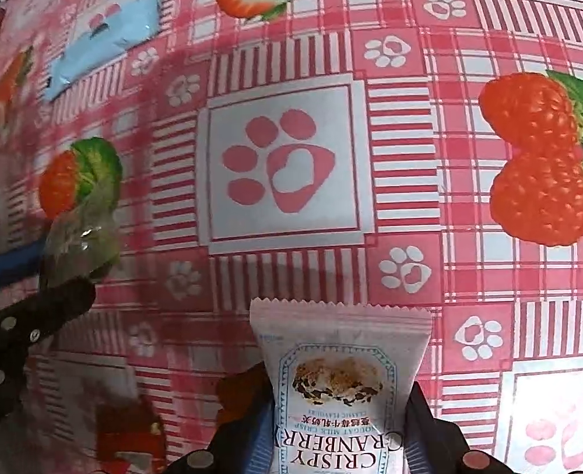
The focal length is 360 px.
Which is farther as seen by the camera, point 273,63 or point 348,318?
point 273,63

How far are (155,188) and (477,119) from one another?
144 mm

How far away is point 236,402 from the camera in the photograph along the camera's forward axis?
14.8cm

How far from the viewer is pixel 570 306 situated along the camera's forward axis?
10.9 centimetres

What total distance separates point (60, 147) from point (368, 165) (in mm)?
188

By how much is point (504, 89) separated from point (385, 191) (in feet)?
0.23

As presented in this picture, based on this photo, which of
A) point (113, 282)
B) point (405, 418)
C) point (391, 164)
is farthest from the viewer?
point (113, 282)

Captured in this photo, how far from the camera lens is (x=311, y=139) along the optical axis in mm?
143

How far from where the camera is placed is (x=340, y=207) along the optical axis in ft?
0.46

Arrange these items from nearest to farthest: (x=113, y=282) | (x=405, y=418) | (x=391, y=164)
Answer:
(x=405, y=418) < (x=391, y=164) < (x=113, y=282)

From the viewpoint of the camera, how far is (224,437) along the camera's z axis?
0.264ft

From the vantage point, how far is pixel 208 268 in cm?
15.4

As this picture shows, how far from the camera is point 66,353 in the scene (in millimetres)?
187

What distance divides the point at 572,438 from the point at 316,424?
0.12 metres

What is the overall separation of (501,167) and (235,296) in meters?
0.12

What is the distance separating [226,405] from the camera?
150mm

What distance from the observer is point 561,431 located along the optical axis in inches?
4.13

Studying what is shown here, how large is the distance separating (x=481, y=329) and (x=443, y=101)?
0.09 meters

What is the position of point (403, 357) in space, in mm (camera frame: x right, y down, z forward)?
(30, 32, 90)

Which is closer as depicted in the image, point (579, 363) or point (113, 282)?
point (579, 363)

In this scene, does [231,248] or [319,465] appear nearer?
[319,465]

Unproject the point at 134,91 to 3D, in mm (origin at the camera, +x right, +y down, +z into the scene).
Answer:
(-87, -82, 174)

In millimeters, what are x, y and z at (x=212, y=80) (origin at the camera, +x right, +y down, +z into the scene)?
(-39, -76, 159)
